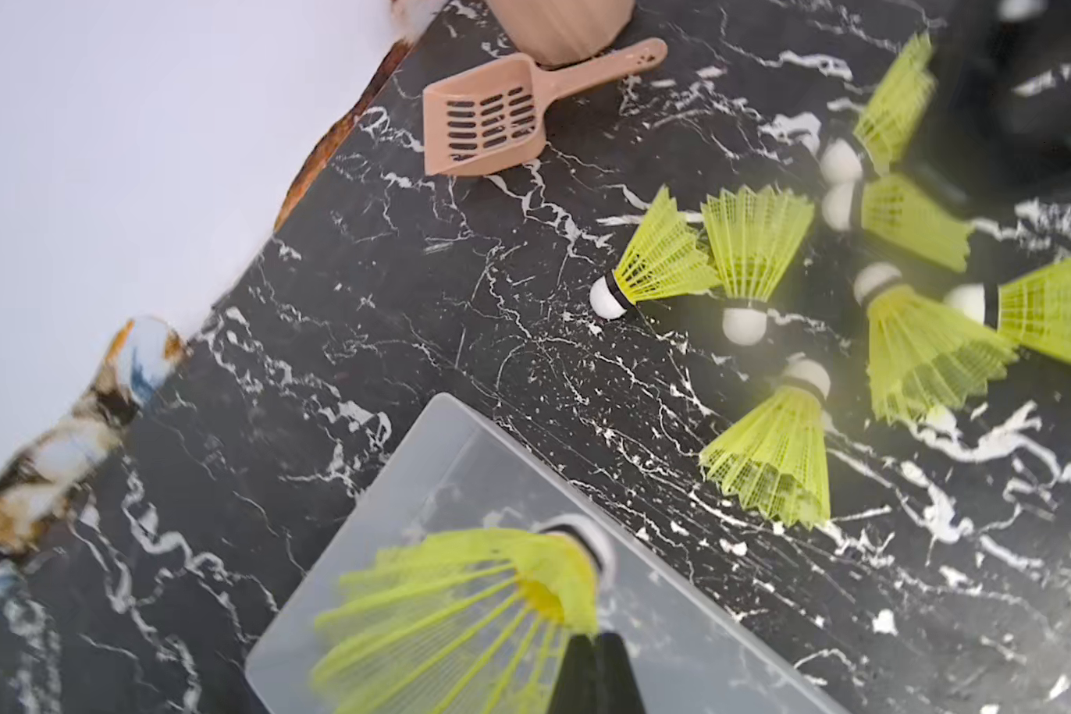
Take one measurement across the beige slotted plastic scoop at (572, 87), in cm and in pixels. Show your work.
True size ≈ 19.4 cm
Endpoints: (425, 142), (666, 54)
Apparent size = √((666 - 425)² + (142 - 54)²) = 257 px
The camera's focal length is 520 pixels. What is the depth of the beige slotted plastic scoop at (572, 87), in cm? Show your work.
Depth = focal length · true size / apparent size = 520 · 19.4 / 257 = 39.3 cm
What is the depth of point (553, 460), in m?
0.326
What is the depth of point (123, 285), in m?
0.411
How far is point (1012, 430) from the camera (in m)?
0.271
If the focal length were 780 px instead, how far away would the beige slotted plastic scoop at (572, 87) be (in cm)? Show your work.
Depth = focal length · true size / apparent size = 780 · 19.4 / 257 = 58.9 cm
